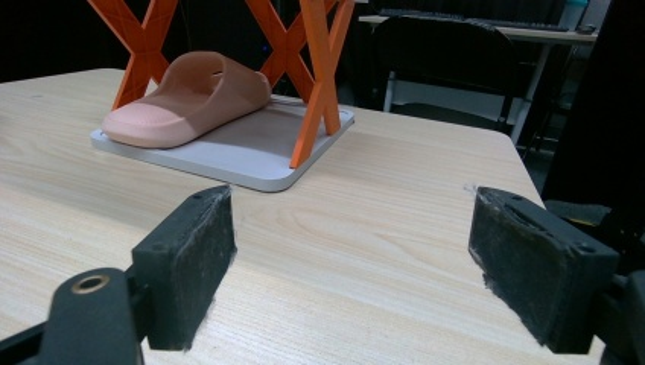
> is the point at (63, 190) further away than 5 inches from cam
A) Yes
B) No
A
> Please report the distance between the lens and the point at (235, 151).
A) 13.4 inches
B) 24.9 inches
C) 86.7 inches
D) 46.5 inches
A
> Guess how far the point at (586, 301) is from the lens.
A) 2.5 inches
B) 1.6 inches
A
